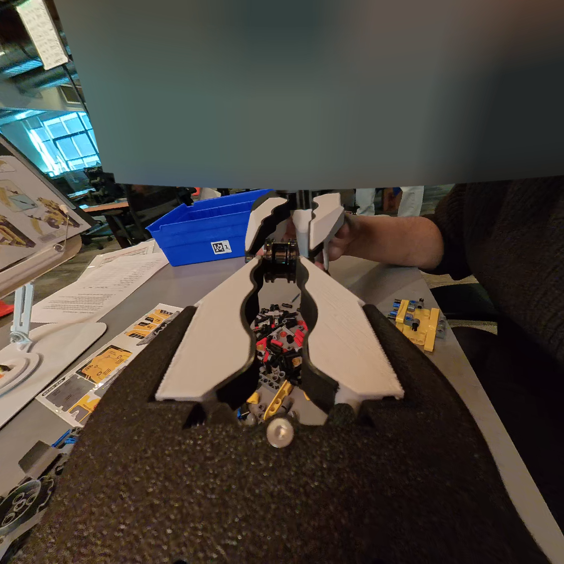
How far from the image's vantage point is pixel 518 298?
179mm

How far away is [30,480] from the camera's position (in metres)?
0.205

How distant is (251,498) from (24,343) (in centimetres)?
52.0

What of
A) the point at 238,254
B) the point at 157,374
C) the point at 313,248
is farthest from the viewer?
the point at 238,254

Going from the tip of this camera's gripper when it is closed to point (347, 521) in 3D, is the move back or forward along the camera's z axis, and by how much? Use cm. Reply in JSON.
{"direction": "back", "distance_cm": 11.2}

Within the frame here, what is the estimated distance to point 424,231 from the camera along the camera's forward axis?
36.5 centimetres

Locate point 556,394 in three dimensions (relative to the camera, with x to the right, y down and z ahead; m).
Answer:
(0.216, 0.089, 0.186)

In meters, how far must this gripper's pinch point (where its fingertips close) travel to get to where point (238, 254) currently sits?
0.402

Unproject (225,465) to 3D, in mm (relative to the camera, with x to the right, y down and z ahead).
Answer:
(-11, 36, 47)

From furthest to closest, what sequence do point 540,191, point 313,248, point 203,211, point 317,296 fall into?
point 203,211 → point 540,191 → point 313,248 → point 317,296

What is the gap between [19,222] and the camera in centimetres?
30.1

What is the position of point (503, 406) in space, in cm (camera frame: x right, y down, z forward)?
(19.4, 10.9, 20.7)

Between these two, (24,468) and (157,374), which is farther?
(24,468)

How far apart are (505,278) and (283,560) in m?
0.246

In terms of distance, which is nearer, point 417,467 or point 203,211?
point 417,467

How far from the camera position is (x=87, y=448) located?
0.172ft

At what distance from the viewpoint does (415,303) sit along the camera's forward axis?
28.9cm

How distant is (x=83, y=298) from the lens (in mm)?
504

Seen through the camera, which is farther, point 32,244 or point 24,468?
point 32,244

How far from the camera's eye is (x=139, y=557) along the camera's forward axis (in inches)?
1.45

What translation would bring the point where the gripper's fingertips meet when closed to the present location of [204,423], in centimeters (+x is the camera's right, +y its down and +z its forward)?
(-2.1, 5.3, -8.8)

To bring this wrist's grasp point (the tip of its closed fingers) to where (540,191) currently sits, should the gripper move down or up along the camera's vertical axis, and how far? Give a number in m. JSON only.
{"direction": "up", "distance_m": 0.060}

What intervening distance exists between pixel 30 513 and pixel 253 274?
0.255m

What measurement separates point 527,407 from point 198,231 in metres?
0.530

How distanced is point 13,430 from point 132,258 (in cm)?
48.3

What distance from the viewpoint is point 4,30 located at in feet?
11.771

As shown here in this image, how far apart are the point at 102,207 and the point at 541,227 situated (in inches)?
102.80
